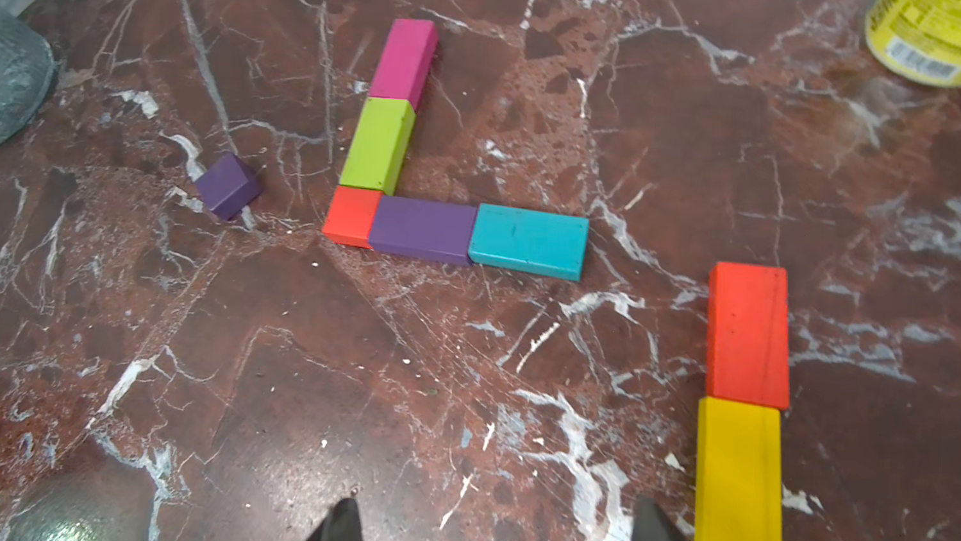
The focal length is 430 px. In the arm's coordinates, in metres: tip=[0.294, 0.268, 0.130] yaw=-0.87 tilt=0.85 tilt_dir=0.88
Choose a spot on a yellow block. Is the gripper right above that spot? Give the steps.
Yellow block: pixel (740, 429)
Spot straight below the gripper: (545, 481)
Gap right in the image ≈ 0.085 m
Gap up in the image ≈ 0.021 m
Image right, in the arm's axes = (cos(yaw), sin(yaw)) = (cos(-0.87), sin(-0.87)) = (0.645, -0.764)
Image up, in the arm's axes = (-sin(yaw), cos(yaw)) = (0.764, 0.645)
Move = gap right · image right + gap up · image up = 0.085 · (0.645, -0.764) + 0.021 · (0.764, 0.645) = (0.071, -0.051) m
Target = tip + move = (0.294, 0.268) + (0.071, -0.051) = (0.365, 0.217) m
Length of the move = √(0.071² + (-0.051)²) = 0.087 m
Lined up (within 0.02 m)? 0.087 ≥ 0.02, so no
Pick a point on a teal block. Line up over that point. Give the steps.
Teal block: pixel (530, 241)
Spot straight below the gripper: (545, 481)
Gap right in the image ≈ -0.003 m
Gap up in the image ≈ 0.108 m
Image right, in the arm's axes = (cos(yaw), sin(yaw)) = (cos(-0.87), sin(-0.87)) = (0.645, -0.764)
Image up, in the arm's axes = (-sin(yaw), cos(yaw)) = (0.764, 0.645)
Move = gap right · image right + gap up · image up = -0.003 · (0.645, -0.764) + 0.108 · (0.764, 0.645) = (0.081, 0.072) m
Target = tip + move = (0.294, 0.268) + (0.081, 0.072) = (0.375, 0.340) m
Length of the move = √(0.081² + 0.072²) = 0.108 m
Lined up before moving (within 0.02 m)? 0.108 ≥ 0.02, so no
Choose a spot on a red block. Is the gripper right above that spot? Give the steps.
Red block: pixel (748, 289)
Spot straight below the gripper: (545, 481)
Gap right in the image ≈ 0.098 m
Gap up in the image ≈ 0.079 m
Image right, in the arm's axes = (cos(yaw), sin(yaw)) = (cos(-0.87), sin(-0.87)) = (0.645, -0.764)
Image up, in the arm's axes = (-sin(yaw), cos(yaw)) = (0.764, 0.645)
Move = gap right · image right + gap up · image up = 0.098 · (0.645, -0.764) + 0.079 · (0.764, 0.645) = (0.124, -0.024) m
Target = tip + move = (0.294, 0.268) + (0.124, -0.024) = (0.418, 0.244) m
Length of the move = √(0.124² + (-0.024)²) = 0.126 m
Lined up (within 0.02 m)? 0.126 ≥ 0.02, so no
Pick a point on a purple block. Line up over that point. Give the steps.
Purple block: pixel (419, 228)
Spot straight below the gripper: (545, 481)
Gap right in the image ≈ -0.065 m
Gap up in the image ≈ 0.120 m
Image right, in the arm's axes = (cos(yaw), sin(yaw)) = (cos(-0.87), sin(-0.87)) = (0.645, -0.764)
Image up, in the arm's axes = (-sin(yaw), cos(yaw)) = (0.764, 0.645)
Move = gap right · image right + gap up · image up = -0.065 · (0.645, -0.764) + 0.120 · (0.764, 0.645) = (0.050, 0.127) m
Target = tip + move = (0.294, 0.268) + (0.050, 0.127) = (0.344, 0.395) m
Length of the move = √(0.050² + 0.127²) = 0.136 m
Lined up before moving (within 0.02 m)? 0.136 ≥ 0.02, so no
